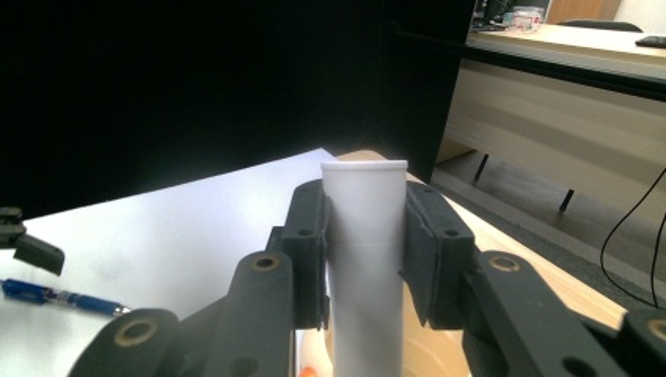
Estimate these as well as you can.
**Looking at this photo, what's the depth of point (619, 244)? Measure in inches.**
54.9 inches

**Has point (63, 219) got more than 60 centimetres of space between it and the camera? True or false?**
False

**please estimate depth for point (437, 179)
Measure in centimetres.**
186.7 centimetres

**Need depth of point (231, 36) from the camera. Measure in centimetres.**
90.7 centimetres

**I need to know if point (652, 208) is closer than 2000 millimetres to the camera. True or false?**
True

